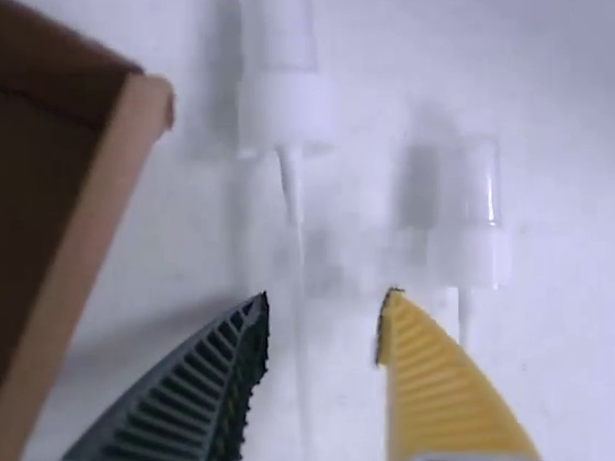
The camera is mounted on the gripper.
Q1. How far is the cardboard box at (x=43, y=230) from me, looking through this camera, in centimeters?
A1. Around 14.0 cm.

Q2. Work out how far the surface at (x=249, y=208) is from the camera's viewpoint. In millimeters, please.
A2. Around 158 mm.

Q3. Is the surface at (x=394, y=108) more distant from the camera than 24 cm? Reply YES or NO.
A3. NO.

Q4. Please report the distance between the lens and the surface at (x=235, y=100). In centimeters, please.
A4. Around 15.7 cm.

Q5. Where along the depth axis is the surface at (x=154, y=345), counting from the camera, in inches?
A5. Around 5.8 in.

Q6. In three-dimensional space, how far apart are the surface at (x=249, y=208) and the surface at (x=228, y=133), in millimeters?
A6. Around 25 mm.

